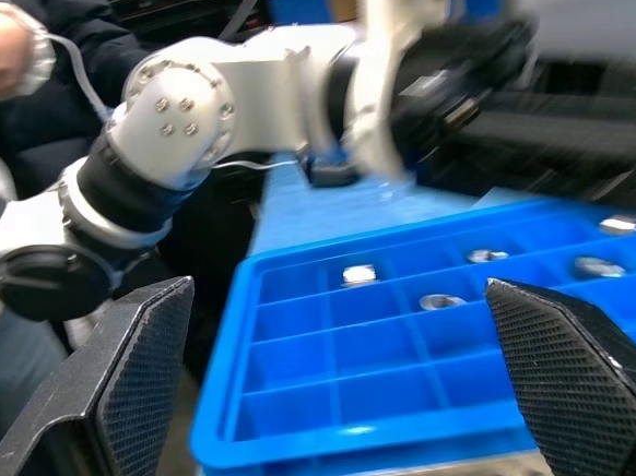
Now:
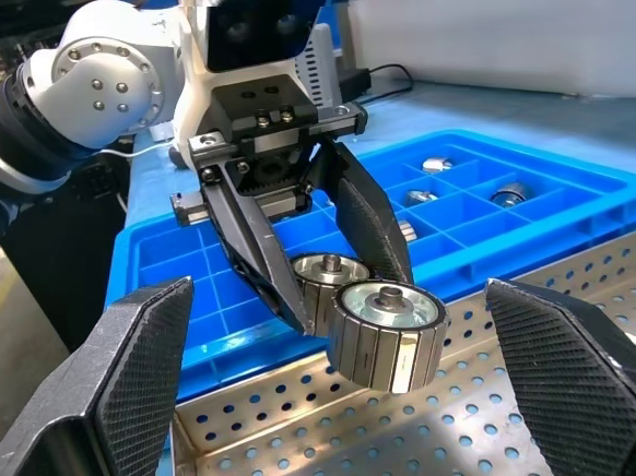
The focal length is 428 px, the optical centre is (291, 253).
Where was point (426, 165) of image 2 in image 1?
[609, 223]
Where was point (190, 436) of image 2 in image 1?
out of view
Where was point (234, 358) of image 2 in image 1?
[342, 457]
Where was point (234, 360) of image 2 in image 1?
[341, 459]
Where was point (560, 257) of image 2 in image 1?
out of view
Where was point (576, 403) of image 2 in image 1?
on the gripper
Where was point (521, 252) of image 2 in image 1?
out of view
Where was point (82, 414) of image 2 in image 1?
on the gripper
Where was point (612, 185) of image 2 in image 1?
out of view
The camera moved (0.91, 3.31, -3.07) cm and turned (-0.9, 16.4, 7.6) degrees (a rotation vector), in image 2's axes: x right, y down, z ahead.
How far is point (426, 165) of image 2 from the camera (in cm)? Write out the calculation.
Match in image 1: (609, 223)
Lens distortion: small
Corrected for the turn = (609, 223) rotated by (0.9, -16.4, -7.6) degrees = (443, 193)
Shift in y = 193 - 165 = 28 px
Pixels from centre = 193 - 253 = -60 px
Depth = (focal length * move down - pixels from centre * move ahead) / shift = (428 * 3.31 - (-60) * (-3.07)) / 28 = (1416.68 - 184.2) / 28 = 1232.48 / 28 = 44.0 cm
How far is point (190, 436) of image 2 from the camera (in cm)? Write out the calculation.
Match in image 1: out of view, so can't triangulate
Depth ~ 22.0 cm
